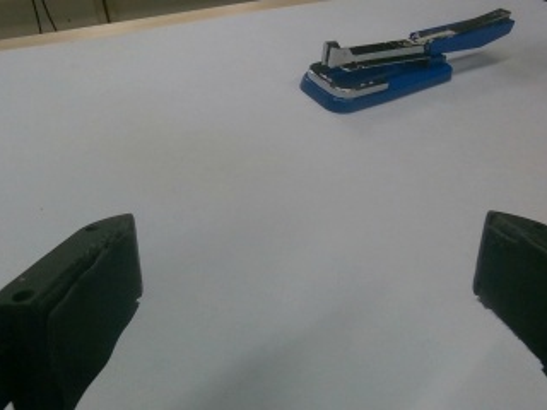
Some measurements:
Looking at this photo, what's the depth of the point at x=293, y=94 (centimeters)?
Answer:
Depth: 30 centimetres.
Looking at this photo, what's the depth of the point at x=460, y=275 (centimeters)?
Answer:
Depth: 18 centimetres.
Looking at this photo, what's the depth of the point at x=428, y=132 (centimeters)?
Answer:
Depth: 27 centimetres.
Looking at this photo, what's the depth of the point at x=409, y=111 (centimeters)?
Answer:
Depth: 29 centimetres.
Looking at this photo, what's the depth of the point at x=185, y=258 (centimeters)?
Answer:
Depth: 18 centimetres.
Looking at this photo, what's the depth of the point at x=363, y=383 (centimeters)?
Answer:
Depth: 14 centimetres.
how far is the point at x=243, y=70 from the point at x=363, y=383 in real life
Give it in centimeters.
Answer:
Roughly 26 centimetres.
